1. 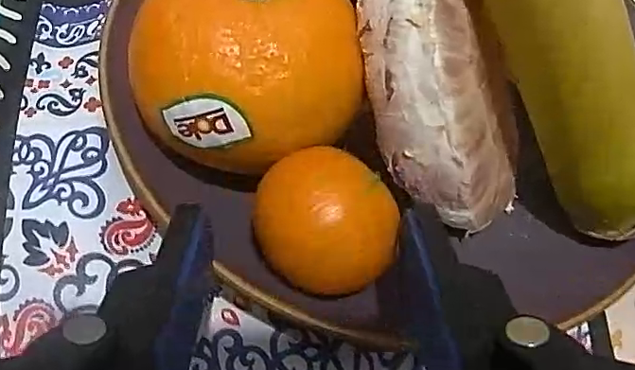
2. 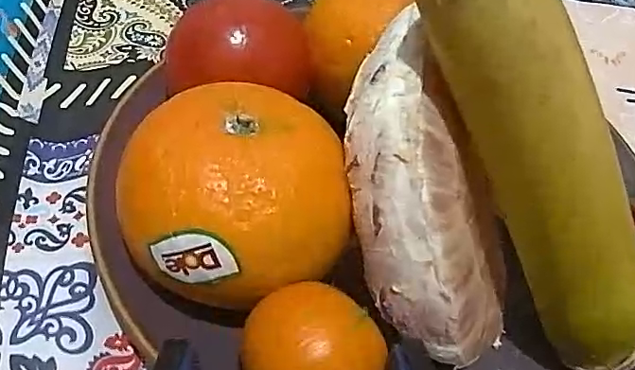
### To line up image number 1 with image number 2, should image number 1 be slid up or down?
Down.

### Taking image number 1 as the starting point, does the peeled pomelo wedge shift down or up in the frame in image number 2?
Down.

